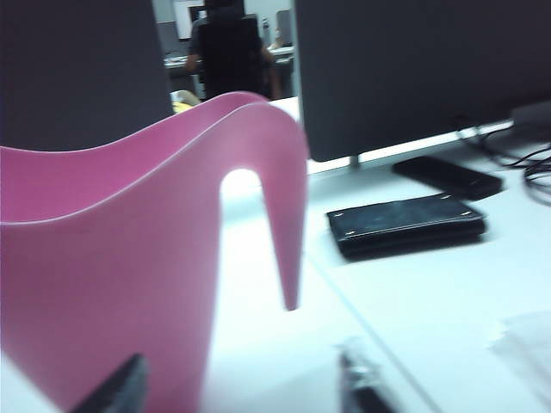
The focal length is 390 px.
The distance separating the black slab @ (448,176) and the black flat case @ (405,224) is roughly 193 millimetres.
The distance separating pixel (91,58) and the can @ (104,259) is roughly 419 millimetres.
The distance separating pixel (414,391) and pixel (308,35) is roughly 508 millimetres.
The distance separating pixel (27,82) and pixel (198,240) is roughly 412 millimetres.
